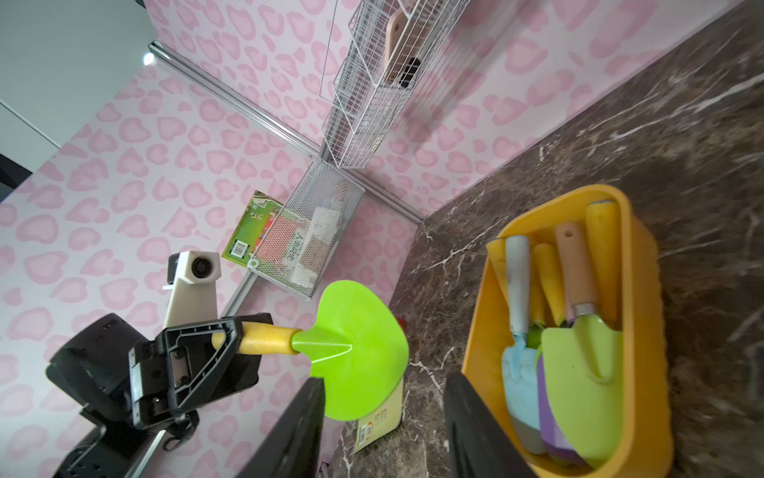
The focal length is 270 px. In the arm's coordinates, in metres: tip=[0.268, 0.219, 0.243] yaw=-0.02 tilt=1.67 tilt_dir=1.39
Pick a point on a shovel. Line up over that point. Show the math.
Shovel: pixel (354, 345)
Spot straight below the gripper: below the picture
Offset right in the picture: about -0.043 m
Offset up in the picture: about 0.078 m
Picture right, in the arm's axes = (cos(yaw), sin(yaw)) = (cos(-0.02), sin(-0.02)) = (1.000, -0.020)
Picture up, in the arm's axes = (-sin(yaw), cos(yaw)) = (0.020, 1.000)
Move = offset right * picture right + offset up * picture up = -0.043 * (1.000, -0.020) + 0.078 * (0.020, 1.000) = (-0.041, 0.079) m
New position = tip + move = (0.268, 0.219) + (-0.041, 0.079) = (0.227, 0.298) m
Length of the move = sqrt((-0.041)^2 + 0.079^2) = 0.089 m
Lined up already (within 0.02 m)? 0.089 >= 0.02, so no
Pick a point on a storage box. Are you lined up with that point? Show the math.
Storage box: pixel (643, 455)
Spot straight below the gripper: below the picture
Offset right in the picture: about 0.007 m
Offset up in the picture: about 0.048 m
Picture right, in the arm's axes = (cos(yaw), sin(yaw)) = (cos(-0.02), sin(-0.02)) = (1.000, -0.020)
Picture up, in the arm's axes = (-sin(yaw), cos(yaw)) = (0.020, 1.000)
Move = offset right * picture right + offset up * picture up = 0.007 * (1.000, -0.020) + 0.048 * (0.020, 1.000) = (0.008, 0.048) m
New position = tip + move = (0.268, 0.219) + (0.008, 0.048) = (0.276, 0.267) m
Length of the move = sqrt(0.008^2 + 0.048^2) = 0.049 m
Lined up (within 0.02 m)? 0.049 >= 0.02, so no
